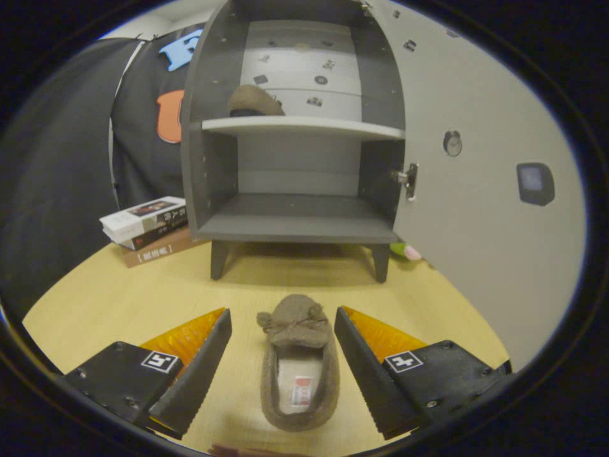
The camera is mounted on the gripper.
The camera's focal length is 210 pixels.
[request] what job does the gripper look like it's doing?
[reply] probably putting shoes in the cabinet
[request] Need to know the nearer one: the table at [123, 304] or pixel [162, 98]. Tell me briefly.
[reply] The table at [123, 304] is closer.
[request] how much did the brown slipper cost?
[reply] can't tell from the photo
[request] Find the depth of pixel [389, 120]. A rough figure will do. Tell me briefly.
[reply] That's 13 in.
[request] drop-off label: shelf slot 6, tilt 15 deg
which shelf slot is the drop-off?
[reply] The drop-off is shelf slot 6.
[request] Which sits in front relative to the camera, the spot at [408, 179] or the cabinet at [294, 222]? Tell me briefly.
[reply] The spot at [408, 179].
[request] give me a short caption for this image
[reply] Gripper reaching for a brown slipper
